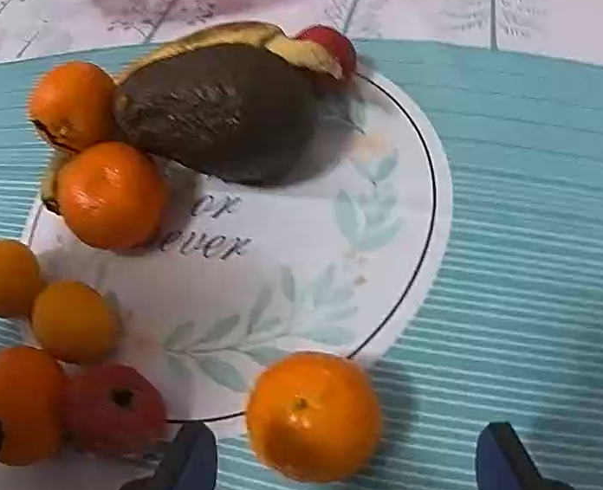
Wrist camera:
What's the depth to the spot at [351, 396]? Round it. roughly 14 cm
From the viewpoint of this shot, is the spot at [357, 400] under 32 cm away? yep
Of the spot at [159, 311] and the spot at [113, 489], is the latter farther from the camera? nope
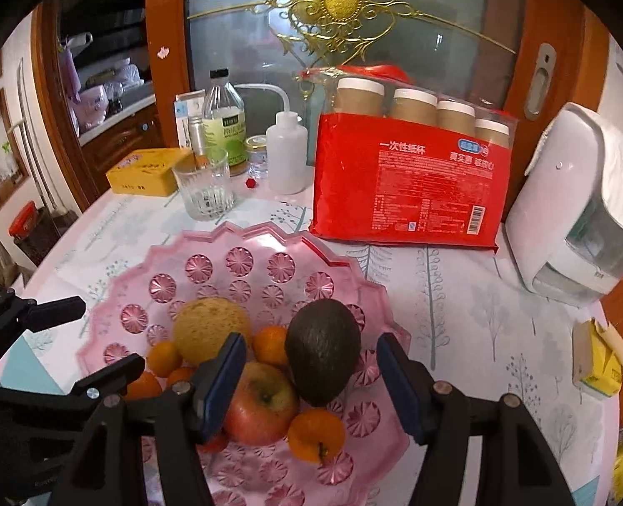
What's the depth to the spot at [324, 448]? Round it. roughly 12 cm
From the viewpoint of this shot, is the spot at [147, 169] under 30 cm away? nope
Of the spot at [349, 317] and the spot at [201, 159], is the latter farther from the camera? yep
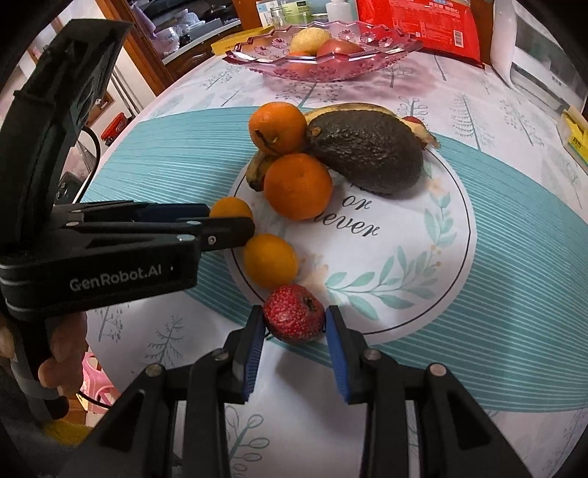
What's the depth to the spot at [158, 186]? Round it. roughly 22 cm
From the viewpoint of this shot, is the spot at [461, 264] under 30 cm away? yep
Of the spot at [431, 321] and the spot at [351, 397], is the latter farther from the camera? nope
